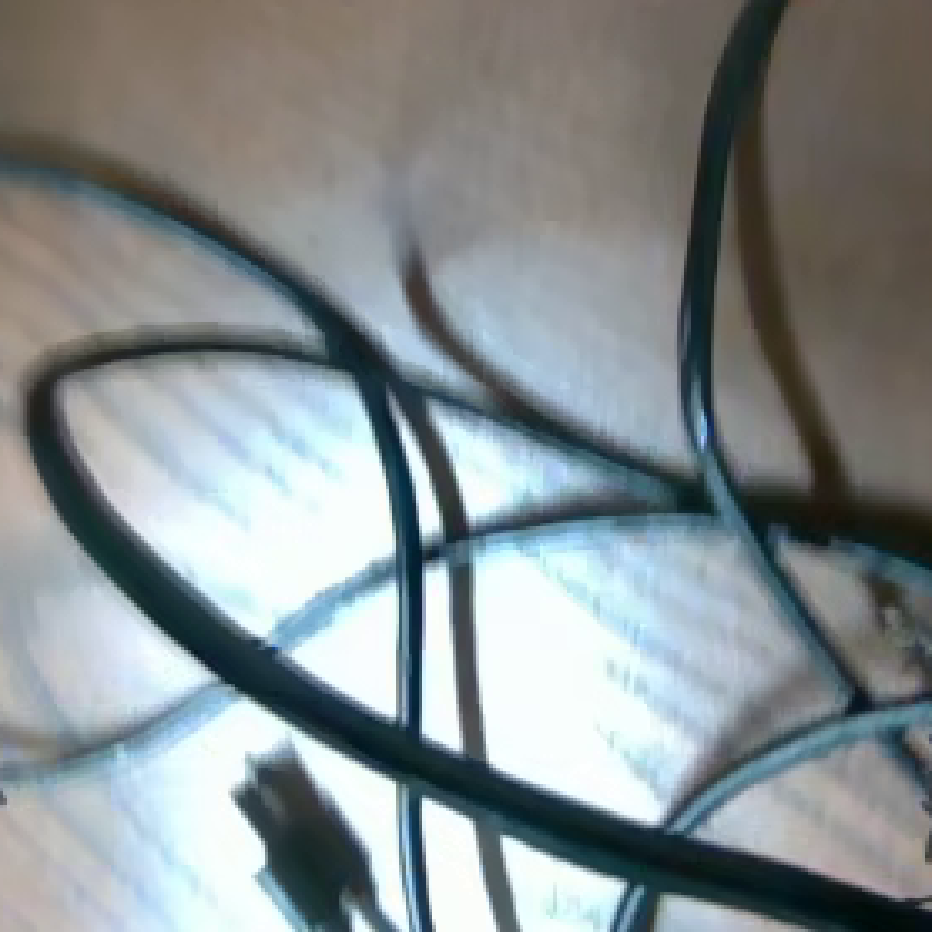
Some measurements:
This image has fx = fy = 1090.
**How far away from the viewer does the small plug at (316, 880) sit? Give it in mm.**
About 213 millimetres.

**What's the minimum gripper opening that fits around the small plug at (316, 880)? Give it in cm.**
About 1.9 centimetres.

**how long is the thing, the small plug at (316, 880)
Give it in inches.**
About 1.4 inches.

